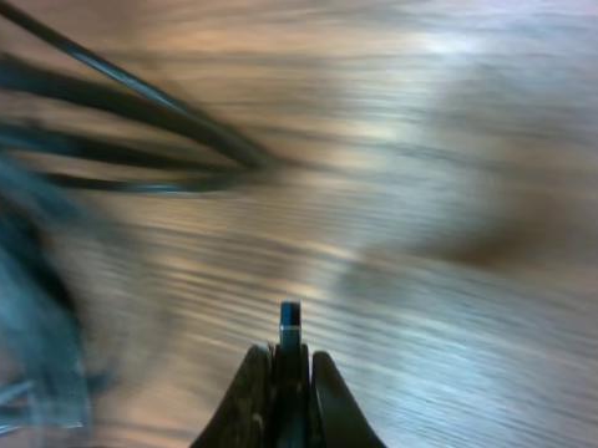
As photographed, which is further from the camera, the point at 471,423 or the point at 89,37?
the point at 89,37

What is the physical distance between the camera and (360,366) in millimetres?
139

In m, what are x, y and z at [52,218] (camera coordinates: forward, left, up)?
(0.188, 0.115, 0.003)

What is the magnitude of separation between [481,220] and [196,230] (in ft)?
0.330

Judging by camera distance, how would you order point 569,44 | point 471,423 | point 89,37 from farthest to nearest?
point 89,37
point 471,423
point 569,44

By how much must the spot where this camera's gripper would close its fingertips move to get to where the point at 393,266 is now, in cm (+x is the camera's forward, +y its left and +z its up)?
(3.2, -2.9, 2.1)

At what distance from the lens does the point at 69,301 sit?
19.6 centimetres

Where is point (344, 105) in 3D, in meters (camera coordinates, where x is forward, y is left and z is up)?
(0.123, -0.014, 0.036)

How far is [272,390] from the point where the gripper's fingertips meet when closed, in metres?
0.024

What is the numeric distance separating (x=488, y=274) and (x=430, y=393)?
1.77 inches

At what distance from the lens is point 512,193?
0.109 metres

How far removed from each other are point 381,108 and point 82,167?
130mm

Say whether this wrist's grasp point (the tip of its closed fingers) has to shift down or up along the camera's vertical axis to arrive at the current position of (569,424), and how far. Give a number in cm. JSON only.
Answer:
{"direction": "down", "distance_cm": 2.4}

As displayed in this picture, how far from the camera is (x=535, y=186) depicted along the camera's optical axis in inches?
4.19

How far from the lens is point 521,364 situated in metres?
0.117

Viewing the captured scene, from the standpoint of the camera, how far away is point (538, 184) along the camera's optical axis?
0.348 ft

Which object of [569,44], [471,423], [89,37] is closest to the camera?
[569,44]

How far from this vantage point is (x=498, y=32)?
0.338ft

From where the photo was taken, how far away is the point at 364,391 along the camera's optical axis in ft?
0.460

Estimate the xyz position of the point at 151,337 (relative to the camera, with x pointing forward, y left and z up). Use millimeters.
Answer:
(178, 65, -50)

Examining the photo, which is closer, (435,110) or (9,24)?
(435,110)

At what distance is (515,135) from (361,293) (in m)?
0.065

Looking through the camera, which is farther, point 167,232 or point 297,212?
point 167,232

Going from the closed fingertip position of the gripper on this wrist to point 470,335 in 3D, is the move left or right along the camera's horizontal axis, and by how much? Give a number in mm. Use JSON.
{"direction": "right", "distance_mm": 51}

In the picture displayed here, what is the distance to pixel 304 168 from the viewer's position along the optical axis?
0.133 metres

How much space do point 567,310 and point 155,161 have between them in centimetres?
14.7

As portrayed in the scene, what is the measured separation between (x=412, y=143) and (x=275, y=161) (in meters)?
0.045
